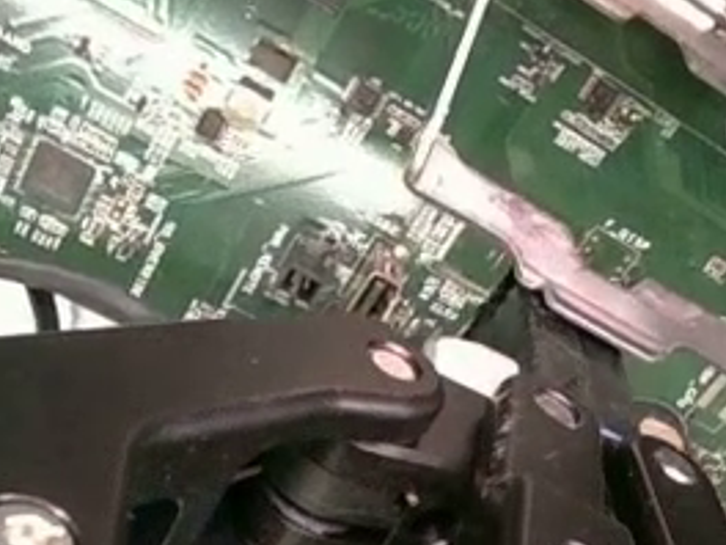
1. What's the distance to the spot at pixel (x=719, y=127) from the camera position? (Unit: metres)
Roughly 0.190 metres.
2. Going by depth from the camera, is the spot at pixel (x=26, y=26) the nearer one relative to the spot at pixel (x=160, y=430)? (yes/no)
no
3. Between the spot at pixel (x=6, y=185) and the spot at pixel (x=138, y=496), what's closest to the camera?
The spot at pixel (x=138, y=496) sits closer.
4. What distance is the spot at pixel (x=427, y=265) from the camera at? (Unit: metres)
It's roughly 0.206 metres from the lens.
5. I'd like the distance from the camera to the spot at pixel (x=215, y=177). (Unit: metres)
Looks like 0.201 metres.
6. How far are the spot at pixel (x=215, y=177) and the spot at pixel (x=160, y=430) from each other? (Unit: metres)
Straight line: 0.118 metres.
